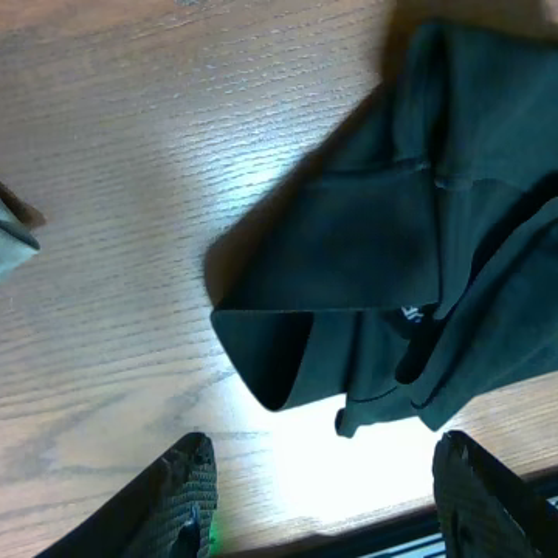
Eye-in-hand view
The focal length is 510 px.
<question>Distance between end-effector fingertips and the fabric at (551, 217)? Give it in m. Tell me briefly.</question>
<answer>Estimated at 0.201 meters.</answer>
